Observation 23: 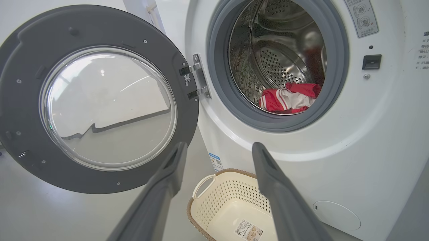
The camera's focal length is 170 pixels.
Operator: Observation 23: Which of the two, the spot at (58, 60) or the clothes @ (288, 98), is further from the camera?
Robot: I think the clothes @ (288, 98).
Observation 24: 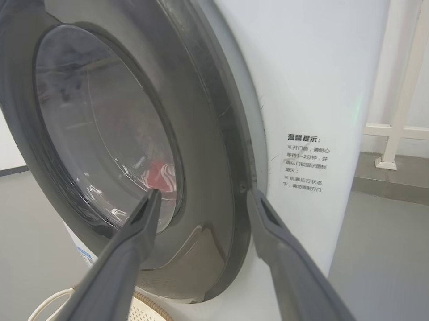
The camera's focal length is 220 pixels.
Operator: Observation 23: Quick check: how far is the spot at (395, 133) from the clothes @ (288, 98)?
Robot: roughly 9.9 in
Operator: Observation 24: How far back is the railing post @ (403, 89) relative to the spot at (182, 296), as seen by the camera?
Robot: By about 16.5 in.
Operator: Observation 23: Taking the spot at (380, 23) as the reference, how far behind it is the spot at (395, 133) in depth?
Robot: My estimate is 1.2 in.
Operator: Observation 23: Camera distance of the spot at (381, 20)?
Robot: It's roughly 7.6 in from the lens.
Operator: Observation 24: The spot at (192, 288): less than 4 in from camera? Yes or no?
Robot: no
